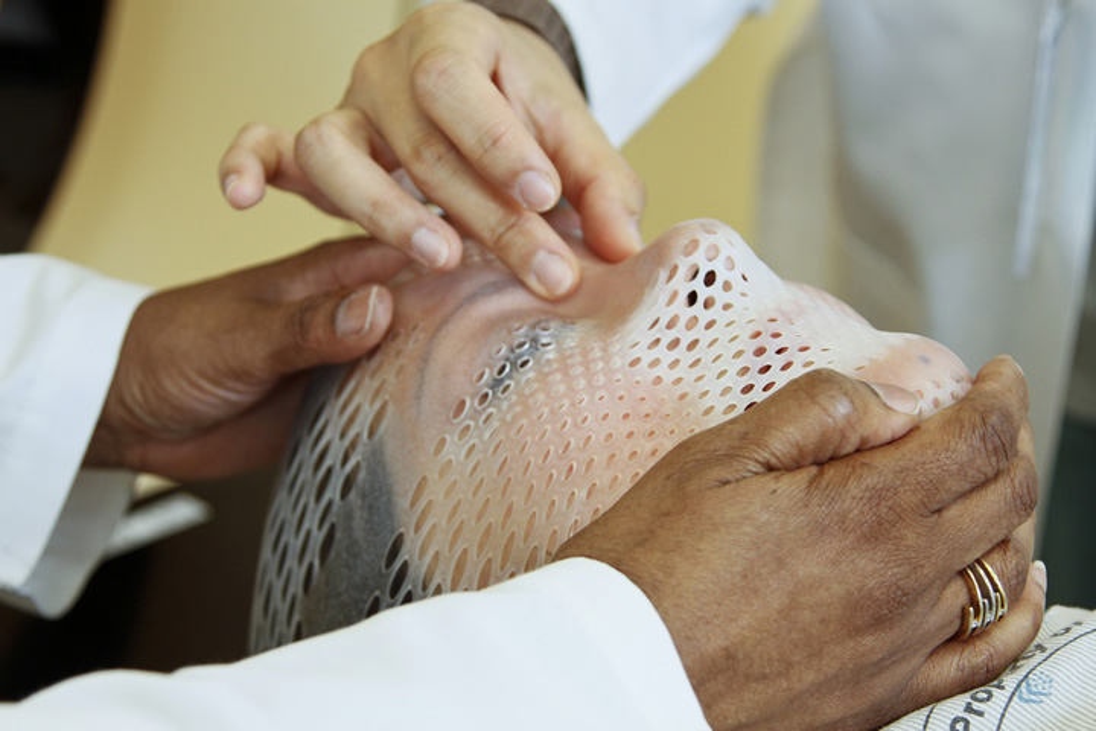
need distance the gold ring located at (982, 599) to the perforated mesh mask located at (538, 416)
Use centimetres. Leave out the unit.
13.9
What is the longest dimension of the gold ring located at (982, 599), in centimetres? Leave out the unit.
1.9
